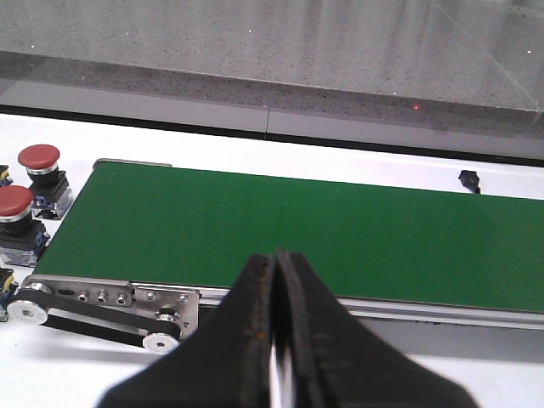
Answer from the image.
Question: Is the spot at x=474, y=368 further back in the scene than the spot at x=469, y=54?
Answer: no

Question: Range to the spot at x=284, y=76? Answer in cm. Roughly is fine.
Answer: In this image, the depth of the spot at x=284, y=76 is roughly 58 centimeters.

Question: Say the depth of the spot at x=173, y=337. Answer in cm. Roughly is fine.
Answer: The spot at x=173, y=337 lies at roughly 32 centimeters from the camera.

